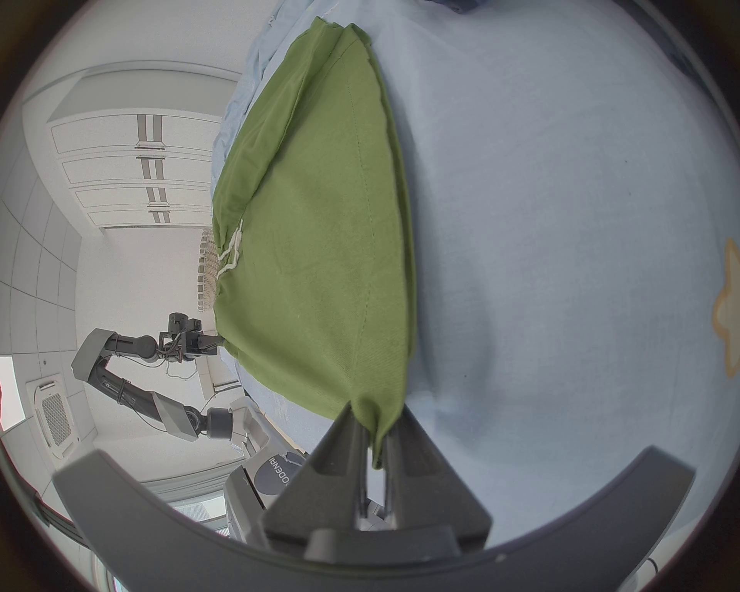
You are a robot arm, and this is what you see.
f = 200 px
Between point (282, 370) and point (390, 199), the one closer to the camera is point (390, 199).
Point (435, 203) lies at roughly seven centimetres from the camera.
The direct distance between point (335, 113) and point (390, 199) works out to nine centimetres.
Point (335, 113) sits ten centimetres from the camera.
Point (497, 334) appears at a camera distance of six centimetres.
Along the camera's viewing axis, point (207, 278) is forty-six centimetres out.
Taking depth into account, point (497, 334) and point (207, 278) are sixty-four centimetres apart.
